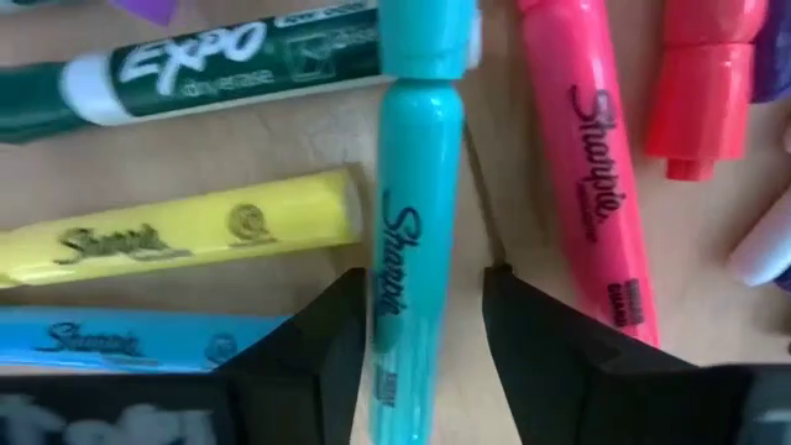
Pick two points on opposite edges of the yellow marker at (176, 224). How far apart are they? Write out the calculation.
Physical size ≈ 1.5 cm
Edge pixels: (173, 202), (182, 264)
Apparent size = √((182 − 173)² + (264 − 202)²) = 63 px
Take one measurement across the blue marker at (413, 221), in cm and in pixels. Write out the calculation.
Physical size ≈ 1.6 cm
Edge pixels: (376, 221), (453, 223)
Apparent size = √((453 − 376)² + (223 − 221)²) = 77 px
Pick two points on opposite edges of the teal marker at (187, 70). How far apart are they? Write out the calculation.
Physical size ≈ 1.6 cm
Edge pixels: (181, 35), (194, 112)
Apparent size = √((194 − 181)² + (112 − 35)²) = 78 px
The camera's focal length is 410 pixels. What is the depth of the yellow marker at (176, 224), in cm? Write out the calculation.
Depth = focal length × physical size ÷ apparent size = 410 × 1.5 ÷ 63 = 9.8 cm
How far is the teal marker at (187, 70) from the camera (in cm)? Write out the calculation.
Depth = focal length × physical size ÷ apparent size = 410 × 1.6 ÷ 78 = 8.4 cm
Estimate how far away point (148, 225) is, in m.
0.10
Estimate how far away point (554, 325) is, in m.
0.07
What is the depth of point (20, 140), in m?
0.10
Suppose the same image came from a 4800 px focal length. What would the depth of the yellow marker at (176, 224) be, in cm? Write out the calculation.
Depth = focal length × physical size ÷ apparent size = 4800 × 1.5 ÷ 63 = 114.3 cm
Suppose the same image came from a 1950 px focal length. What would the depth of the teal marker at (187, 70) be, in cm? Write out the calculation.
Depth = focal length × physical size ÷ apparent size = 1950 × 1.6 ÷ 78 = 40.0 cm
